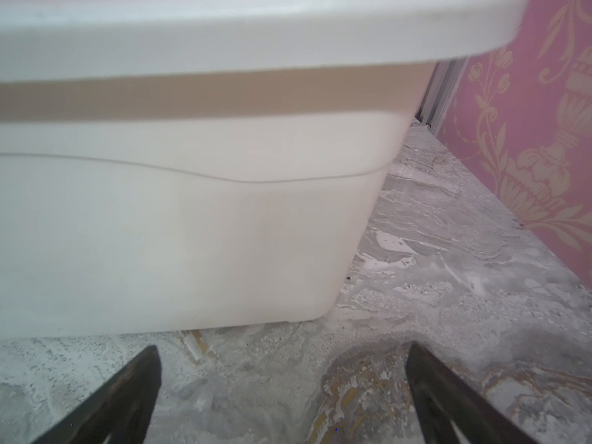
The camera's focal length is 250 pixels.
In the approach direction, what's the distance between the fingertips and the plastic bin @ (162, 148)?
around 0.01 m
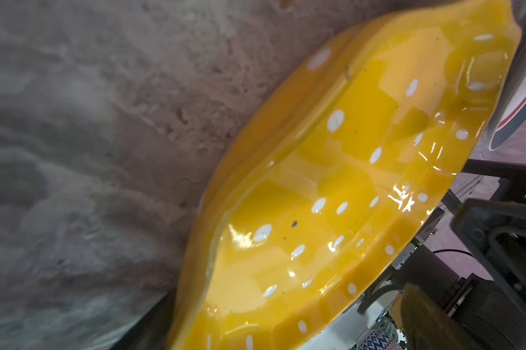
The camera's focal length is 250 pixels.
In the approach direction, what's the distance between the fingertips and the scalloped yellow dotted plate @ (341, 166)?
around 0.03 m
